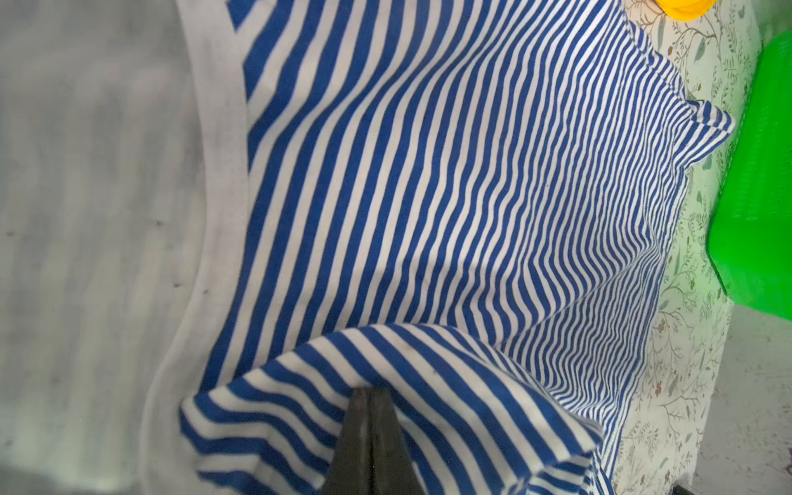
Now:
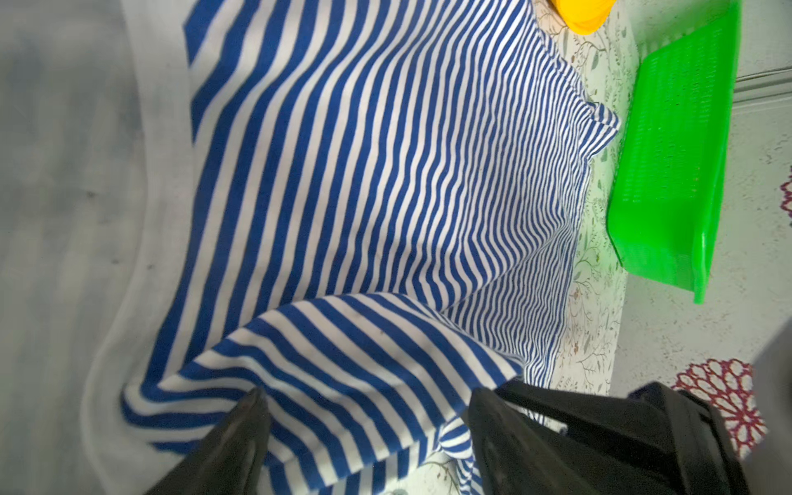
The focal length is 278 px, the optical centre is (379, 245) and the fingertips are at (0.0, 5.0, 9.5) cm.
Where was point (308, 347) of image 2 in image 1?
[357, 380]
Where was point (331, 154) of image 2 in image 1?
[382, 176]
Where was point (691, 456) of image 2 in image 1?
out of view
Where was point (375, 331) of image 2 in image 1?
[427, 370]
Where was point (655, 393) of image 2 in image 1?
out of view
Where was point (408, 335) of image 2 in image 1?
[463, 378]
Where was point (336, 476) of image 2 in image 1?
out of view
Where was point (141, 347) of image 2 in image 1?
[196, 365]
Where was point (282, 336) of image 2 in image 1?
[330, 366]
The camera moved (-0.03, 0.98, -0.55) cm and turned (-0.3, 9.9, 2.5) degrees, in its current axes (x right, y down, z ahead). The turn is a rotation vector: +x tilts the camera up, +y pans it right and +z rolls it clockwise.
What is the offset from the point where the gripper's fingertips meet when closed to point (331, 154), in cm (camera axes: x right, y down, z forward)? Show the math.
In image 1: (382, 176)
Lens distortion: small
Corrected for the turn = (382, 176) rotated by (0.3, -9.9, -2.5) degrees = (330, 174)
Disparity in y = 174 − 154 = 20 px
Pixels from centre = 174 − 245 = -71 px
Depth = (focal length × move down − pixels from centre × move ahead) / disparity = (278 × 0.98 − (-71) × (-0.55)) / 20 = (272.44 − 39.05) / 20 = 233.39 / 20 = 11.7 cm
Right of the camera ≈ -2.0 cm
Down from the camera ≈ -3.6 cm
Offset = (right, down, depth) − fingertips = (-2.0, -3.6, 11.7) − (0.0, 5.0, 9.5) = (-2.0, -8.6, 2.2) cm
Between the fingers? no
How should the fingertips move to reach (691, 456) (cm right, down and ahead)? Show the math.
In image 1: out of view, so can't triangulate
Estimated depth ≈ 11.0 cm
Right of the camera ≈ 12.4 cm
Down from the camera ≈ 7.8 cm
Offset = (right, down, depth) − fingertips = (12.4, 7.8, 11.0) − (0.0, 5.0, 9.5) = (12.4, 2.8, 1.5) cm
Between the fingers? no
